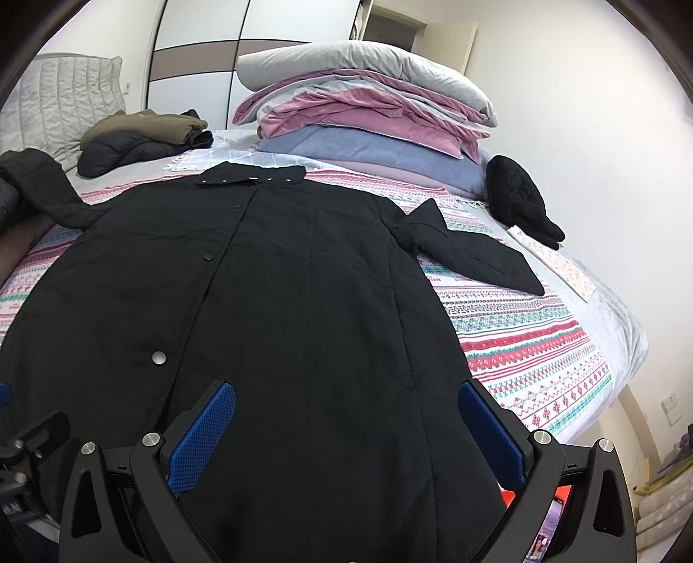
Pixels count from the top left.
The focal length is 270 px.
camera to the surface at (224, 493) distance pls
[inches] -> Around 5.3 inches.
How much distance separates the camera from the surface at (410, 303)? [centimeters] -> Around 32.1 centimeters.
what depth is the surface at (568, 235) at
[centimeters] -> Around 77.2 centimeters.
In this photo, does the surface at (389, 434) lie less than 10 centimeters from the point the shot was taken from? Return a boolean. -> False
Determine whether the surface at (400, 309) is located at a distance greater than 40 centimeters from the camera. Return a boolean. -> False
